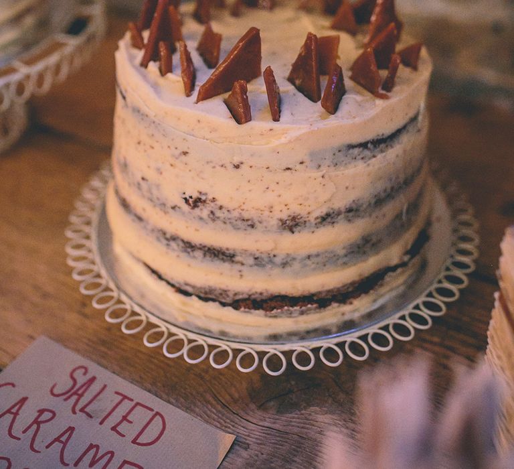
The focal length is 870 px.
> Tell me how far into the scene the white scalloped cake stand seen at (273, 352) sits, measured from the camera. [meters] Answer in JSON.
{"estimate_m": 0.590}
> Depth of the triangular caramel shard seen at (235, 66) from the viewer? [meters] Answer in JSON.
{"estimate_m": 0.553}
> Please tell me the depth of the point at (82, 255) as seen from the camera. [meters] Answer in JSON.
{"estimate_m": 0.691}
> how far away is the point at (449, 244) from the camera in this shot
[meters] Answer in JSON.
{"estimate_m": 0.665}
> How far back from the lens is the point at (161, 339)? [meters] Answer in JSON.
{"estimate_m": 0.605}
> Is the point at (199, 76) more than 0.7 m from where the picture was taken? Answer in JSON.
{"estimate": false}
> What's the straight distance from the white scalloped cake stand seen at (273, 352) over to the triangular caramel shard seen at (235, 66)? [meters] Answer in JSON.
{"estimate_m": 0.192}
